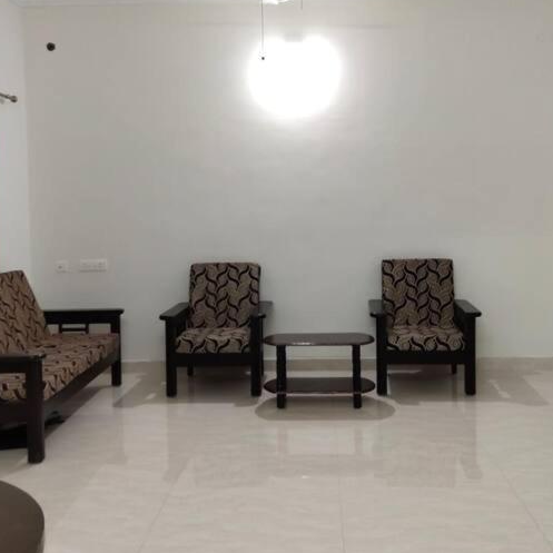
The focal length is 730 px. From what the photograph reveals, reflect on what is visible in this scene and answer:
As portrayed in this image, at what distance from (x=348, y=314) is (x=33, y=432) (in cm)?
269

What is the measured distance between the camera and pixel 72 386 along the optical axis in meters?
4.38

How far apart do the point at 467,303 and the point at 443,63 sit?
1833mm

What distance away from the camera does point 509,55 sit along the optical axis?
18.0 feet

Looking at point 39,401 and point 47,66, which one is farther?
point 47,66

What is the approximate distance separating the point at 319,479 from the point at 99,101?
353 cm

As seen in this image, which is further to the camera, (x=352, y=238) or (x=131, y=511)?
(x=352, y=238)

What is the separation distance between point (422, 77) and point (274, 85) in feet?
3.74

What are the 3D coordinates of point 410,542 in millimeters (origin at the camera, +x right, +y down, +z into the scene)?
(524, 1042, 2908)

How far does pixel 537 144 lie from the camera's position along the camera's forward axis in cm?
552

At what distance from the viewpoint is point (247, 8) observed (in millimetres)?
5548

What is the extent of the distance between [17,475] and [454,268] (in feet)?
11.4

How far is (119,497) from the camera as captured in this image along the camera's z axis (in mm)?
3392

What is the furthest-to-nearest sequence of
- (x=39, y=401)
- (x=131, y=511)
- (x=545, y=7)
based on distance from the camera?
(x=545, y=7), (x=39, y=401), (x=131, y=511)

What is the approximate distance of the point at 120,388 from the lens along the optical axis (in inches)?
211

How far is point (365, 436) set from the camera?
4.24 metres

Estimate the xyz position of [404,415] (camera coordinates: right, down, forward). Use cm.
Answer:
(81, 88, 464)

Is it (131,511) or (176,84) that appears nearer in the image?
(131,511)

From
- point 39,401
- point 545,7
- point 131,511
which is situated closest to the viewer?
point 131,511

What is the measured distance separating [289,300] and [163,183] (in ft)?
4.46

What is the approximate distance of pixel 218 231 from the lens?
18.8 ft

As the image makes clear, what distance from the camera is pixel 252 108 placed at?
562 cm

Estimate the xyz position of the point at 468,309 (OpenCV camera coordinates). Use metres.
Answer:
(1.34, 0.23, 5.08)
